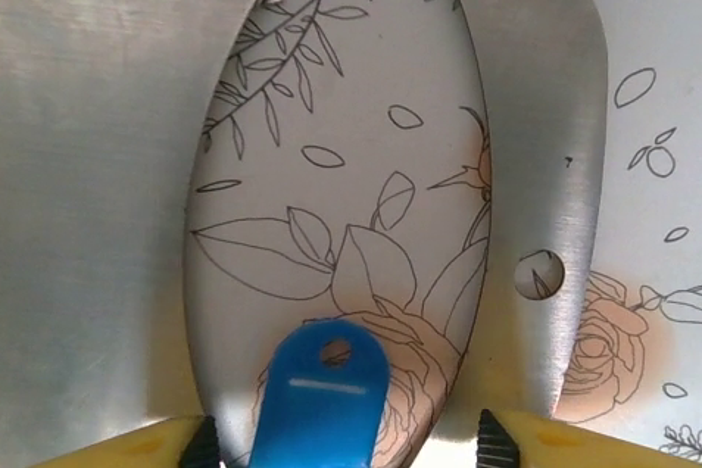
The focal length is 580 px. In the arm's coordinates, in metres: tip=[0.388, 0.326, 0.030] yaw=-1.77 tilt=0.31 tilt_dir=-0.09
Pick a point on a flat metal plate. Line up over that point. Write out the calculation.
Flat metal plate: at (59, 162)
Spot straight below the gripper: (349, 421)
Offset right in the image ≈ -0.050 m
Offset up in the image ≈ 0.045 m
Image right, in the arm's axes = (cos(yaw), sin(yaw)) = (cos(-1.77), sin(-1.77)) = (-0.198, -0.980)
Image up, in the arm's axes = (-sin(yaw), cos(yaw)) = (0.980, -0.198)
Move = offset right × image right + offset up × image up = -0.050 × (-0.198, -0.980) + 0.045 × (0.980, -0.198) = (0.054, 0.040) m
Target = tip + move = (0.388, 0.326) + (0.054, 0.040) = (0.442, 0.366) m
Distance to move = √(0.054² + 0.040²) = 0.067 m
Lined up before moving (within 0.02 m)? 0.067 ≥ 0.02, so no
